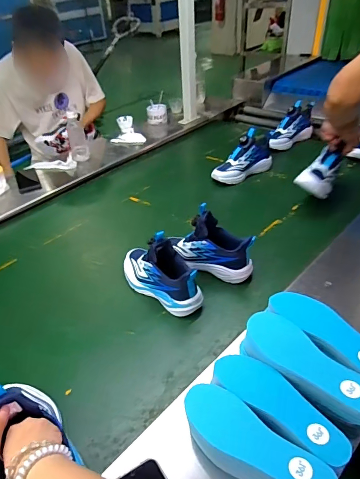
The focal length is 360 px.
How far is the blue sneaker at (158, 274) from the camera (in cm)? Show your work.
Opposite edges: (136, 248), (192, 314)
True size across the view ~ 18.3 cm
Size in pixels = sqrt((192 - 136)**2 + (314 - 248)**2) = 87 px
Depth = focal length * true size / size in pixels = 360 * 18.3 / 87 = 75.7 cm
